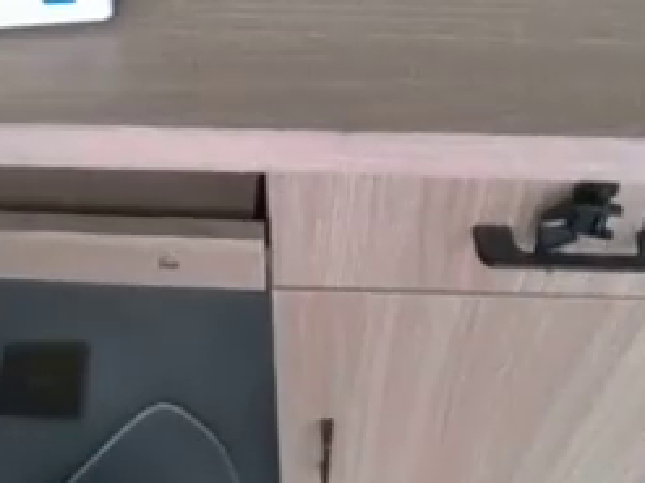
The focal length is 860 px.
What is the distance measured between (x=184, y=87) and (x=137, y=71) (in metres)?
0.03

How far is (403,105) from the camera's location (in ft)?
1.38

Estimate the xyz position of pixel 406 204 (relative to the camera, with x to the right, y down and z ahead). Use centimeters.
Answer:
(4.1, -1.9, 44.3)

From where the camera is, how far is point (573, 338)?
556 millimetres

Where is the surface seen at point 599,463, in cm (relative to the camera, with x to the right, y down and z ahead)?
(22.3, 18.1, 72.1)

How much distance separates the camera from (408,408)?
0.65m

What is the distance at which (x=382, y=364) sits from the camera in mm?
600

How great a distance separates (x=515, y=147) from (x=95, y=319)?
81.6cm

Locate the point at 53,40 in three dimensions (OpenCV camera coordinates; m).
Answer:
(-0.138, -0.103, 0.428)

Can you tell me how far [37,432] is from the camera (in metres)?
1.02

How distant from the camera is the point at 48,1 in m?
0.41

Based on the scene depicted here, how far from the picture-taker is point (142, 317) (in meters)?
1.12

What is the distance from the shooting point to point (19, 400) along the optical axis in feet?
3.43

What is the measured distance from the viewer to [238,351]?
3.626ft

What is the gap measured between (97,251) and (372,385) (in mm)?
243

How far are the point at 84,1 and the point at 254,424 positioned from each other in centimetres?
72.6

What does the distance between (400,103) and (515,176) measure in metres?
0.06

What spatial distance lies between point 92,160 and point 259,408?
0.72m
